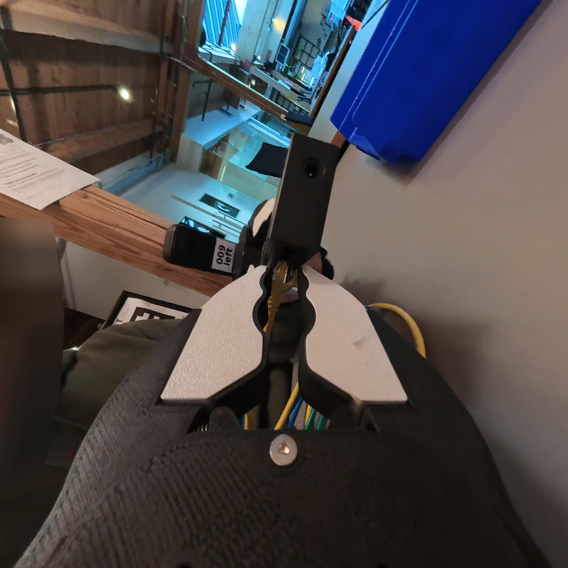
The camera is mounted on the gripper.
Between the switch at pixel <304, 196> and the spot at <157, 72>, the one that comes first in depth is the switch at pixel <304, 196>.
Between the spot at <274, 496> and the spot at <478, 106>, the one closer to the camera is the spot at <274, 496>.
From the viewpoint of this photo, the yellow plug at pixel <281, 284> is thirteen centimetres away.
